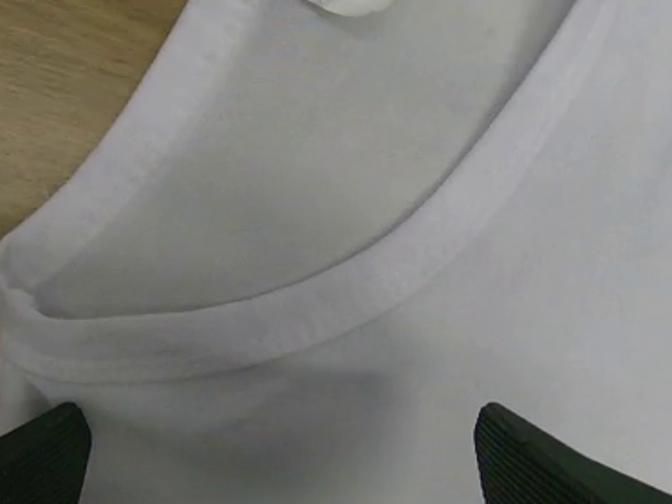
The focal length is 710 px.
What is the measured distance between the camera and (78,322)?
149 millimetres

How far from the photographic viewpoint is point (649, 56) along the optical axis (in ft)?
0.609

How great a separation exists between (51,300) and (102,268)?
0.041 feet

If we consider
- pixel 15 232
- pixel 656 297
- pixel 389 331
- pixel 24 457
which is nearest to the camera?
pixel 24 457

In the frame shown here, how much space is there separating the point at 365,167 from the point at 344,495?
3.09 inches

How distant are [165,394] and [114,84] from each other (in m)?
0.067

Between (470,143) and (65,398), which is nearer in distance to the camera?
(65,398)

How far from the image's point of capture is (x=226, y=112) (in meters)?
0.156

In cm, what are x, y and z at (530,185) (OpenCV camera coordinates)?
(4.7, -1.6, 17.8)

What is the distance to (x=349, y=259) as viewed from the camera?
0.165 meters

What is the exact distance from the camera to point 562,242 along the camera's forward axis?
0.594 ft

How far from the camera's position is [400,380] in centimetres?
17.0

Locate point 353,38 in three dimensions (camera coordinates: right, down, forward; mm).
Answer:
(4, -47, 164)

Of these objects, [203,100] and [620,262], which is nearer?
[203,100]

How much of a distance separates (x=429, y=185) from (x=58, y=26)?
0.087m

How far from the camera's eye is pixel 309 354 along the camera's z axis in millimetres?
163

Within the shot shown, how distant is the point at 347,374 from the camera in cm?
16.6

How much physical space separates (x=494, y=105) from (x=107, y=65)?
89 millimetres

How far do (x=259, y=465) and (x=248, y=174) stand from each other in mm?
67

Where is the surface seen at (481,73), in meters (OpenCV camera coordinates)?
(0.034, -0.042, 0.173)

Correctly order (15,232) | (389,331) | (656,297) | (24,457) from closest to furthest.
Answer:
1. (24,457)
2. (15,232)
3. (389,331)
4. (656,297)

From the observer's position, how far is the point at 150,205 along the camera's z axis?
6.00 inches

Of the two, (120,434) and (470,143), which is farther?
(470,143)
